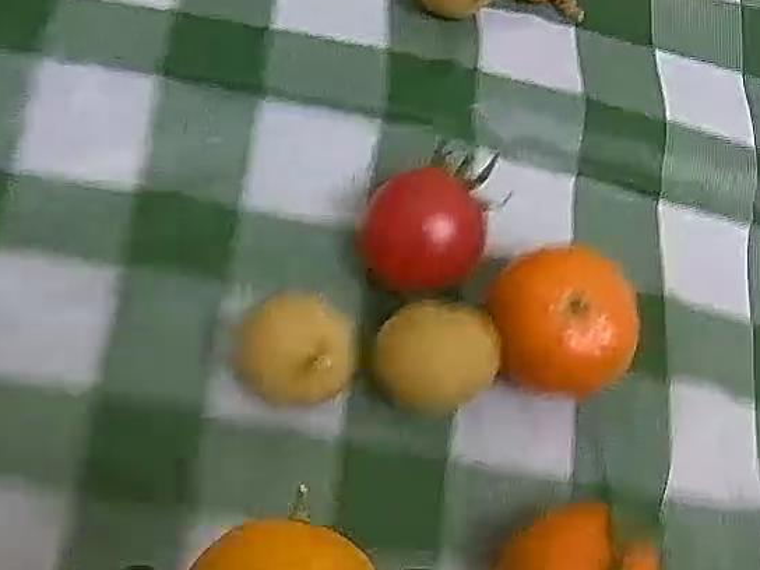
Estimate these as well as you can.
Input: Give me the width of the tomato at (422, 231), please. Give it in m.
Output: 0.03 metres.
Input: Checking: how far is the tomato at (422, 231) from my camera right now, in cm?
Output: 25 centimetres.
